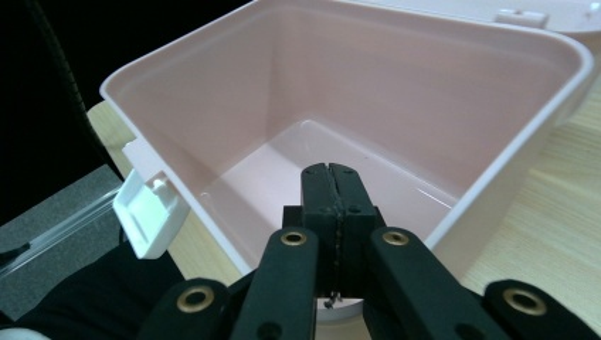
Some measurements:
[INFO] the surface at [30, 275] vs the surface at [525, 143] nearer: The surface at [525, 143].
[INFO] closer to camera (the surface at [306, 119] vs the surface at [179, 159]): The surface at [179, 159].
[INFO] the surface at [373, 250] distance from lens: 2.7 inches.
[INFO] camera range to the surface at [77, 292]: 12.4 inches.
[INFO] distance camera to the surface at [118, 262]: 13.3 inches.
